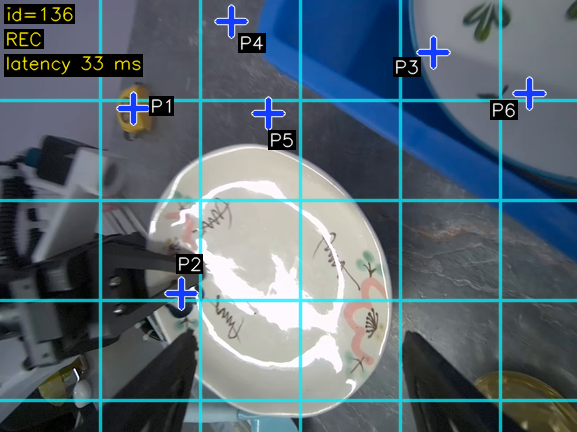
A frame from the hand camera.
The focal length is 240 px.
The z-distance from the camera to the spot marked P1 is 35 centimetres.
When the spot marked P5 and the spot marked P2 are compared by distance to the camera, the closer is the spot marked P2.
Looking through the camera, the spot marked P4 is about 27 centimetres away.
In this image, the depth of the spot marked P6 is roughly 12 centimetres.
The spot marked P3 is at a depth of 14 centimetres.
